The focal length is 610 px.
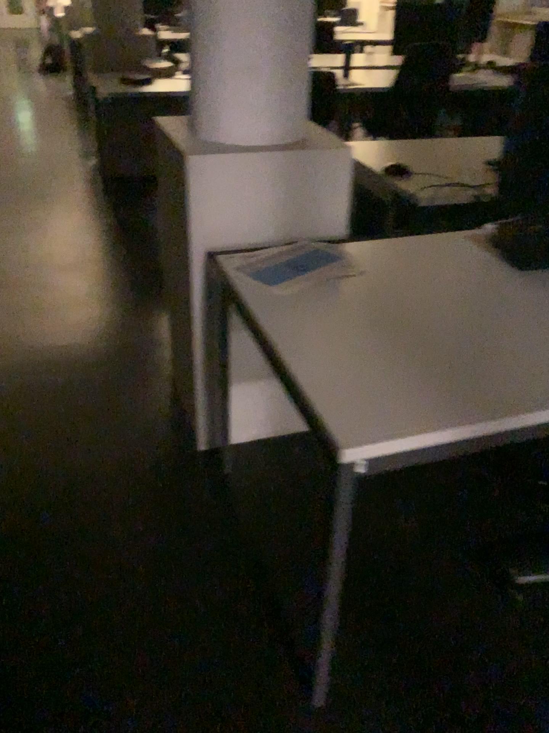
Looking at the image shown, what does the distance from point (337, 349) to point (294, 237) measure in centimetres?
65

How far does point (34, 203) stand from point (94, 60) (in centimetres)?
111

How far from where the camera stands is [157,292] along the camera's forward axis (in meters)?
3.02

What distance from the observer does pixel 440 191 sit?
215 cm

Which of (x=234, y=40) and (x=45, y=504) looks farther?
(x=45, y=504)

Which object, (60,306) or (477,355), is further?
(60,306)

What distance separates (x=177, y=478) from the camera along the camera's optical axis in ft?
6.33

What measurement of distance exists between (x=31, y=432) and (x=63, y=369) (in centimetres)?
40

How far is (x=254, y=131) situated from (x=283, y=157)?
102 millimetres

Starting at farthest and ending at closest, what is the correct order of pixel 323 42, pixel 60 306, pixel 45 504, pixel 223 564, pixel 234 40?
pixel 323 42 → pixel 60 306 → pixel 45 504 → pixel 223 564 → pixel 234 40

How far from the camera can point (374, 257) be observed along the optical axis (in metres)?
1.61

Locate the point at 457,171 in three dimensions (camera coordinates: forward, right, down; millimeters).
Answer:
(2314, 697, -705)

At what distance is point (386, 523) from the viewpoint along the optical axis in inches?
70.9

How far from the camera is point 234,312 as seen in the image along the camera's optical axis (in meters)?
1.39

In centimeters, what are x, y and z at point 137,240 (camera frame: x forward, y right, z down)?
(353, -78, -68)

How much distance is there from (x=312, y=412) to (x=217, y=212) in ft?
2.67

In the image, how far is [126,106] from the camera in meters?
3.66

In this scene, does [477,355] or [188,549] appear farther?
[188,549]

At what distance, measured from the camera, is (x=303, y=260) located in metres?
1.57

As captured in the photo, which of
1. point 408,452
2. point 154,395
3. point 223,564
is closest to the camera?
point 408,452

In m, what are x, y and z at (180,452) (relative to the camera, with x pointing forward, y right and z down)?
(2.03, -0.31, 0.31)

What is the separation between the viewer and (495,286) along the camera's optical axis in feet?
4.81

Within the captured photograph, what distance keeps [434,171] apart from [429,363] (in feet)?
4.61
